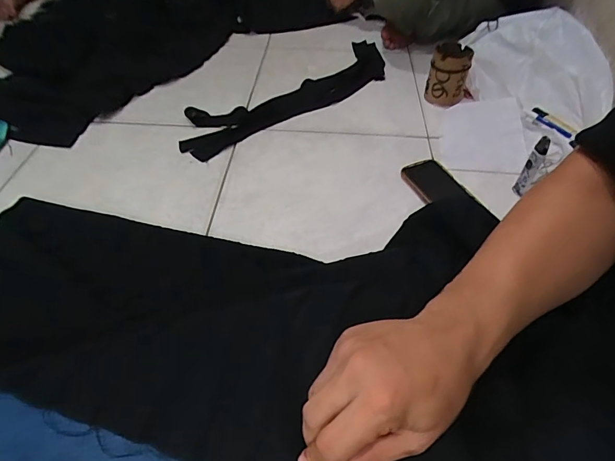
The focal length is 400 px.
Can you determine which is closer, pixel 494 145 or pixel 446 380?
pixel 446 380

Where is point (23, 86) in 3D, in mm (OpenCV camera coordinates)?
(-706, -358, 984)

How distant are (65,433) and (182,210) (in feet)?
1.35

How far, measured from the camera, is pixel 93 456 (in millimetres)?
314

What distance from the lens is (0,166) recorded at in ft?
2.54

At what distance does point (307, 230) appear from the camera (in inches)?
25.74

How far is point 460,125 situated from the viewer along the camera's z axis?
0.85m

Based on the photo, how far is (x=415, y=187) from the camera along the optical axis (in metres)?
0.72

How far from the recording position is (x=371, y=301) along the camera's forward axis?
0.60 meters

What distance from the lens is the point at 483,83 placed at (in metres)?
0.88

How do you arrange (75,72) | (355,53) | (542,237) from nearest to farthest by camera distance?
(542,237)
(355,53)
(75,72)

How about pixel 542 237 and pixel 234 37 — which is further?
pixel 234 37

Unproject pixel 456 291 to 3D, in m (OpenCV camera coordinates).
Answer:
(0.115, 0.047, 0.307)

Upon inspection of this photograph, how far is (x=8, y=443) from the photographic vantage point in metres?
0.32

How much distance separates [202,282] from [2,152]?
21.40 inches

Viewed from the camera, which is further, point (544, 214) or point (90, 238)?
point (90, 238)

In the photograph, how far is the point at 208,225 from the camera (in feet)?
2.16

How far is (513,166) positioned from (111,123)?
0.83 m

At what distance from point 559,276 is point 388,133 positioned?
585 millimetres

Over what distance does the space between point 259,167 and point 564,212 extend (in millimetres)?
548

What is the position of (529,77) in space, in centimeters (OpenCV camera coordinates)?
(48.9, -33.7, 87.4)

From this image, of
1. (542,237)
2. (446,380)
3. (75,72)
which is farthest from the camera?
(75,72)

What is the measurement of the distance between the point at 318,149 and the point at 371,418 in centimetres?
64.7
